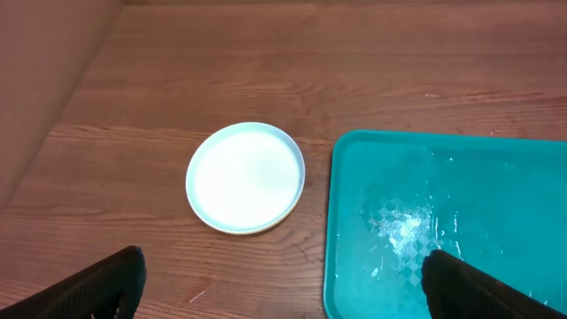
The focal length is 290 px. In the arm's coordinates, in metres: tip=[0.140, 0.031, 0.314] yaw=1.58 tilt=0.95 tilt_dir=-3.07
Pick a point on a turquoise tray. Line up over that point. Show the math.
Turquoise tray: at (459, 194)
Spot straight below the gripper: (301, 302)
Offset right in the picture ≈ 0.236 m
Offset up in the picture ≈ 0.146 m
Picture right, in the arm's axes = (cos(yaw), sin(yaw)) = (cos(1.58), sin(1.58)) = (-0.009, 1.000)
Picture up, in the arm's axes = (-sin(yaw), cos(yaw)) = (-1.000, -0.009)
Move = offset right × picture right + offset up × picture up = 0.236 × (-0.009, 1.000) + 0.146 × (-1.000, -0.009) = (-0.148, 0.235) m
Goal = tip + move = (0.140, 0.031) + (-0.148, 0.235) = (-0.008, 0.266) m
Distance to move = √((-0.148)² + 0.235²) = 0.278 m
Lined up before moving (within 0.02 m)? 0.278 ≥ 0.02, so no
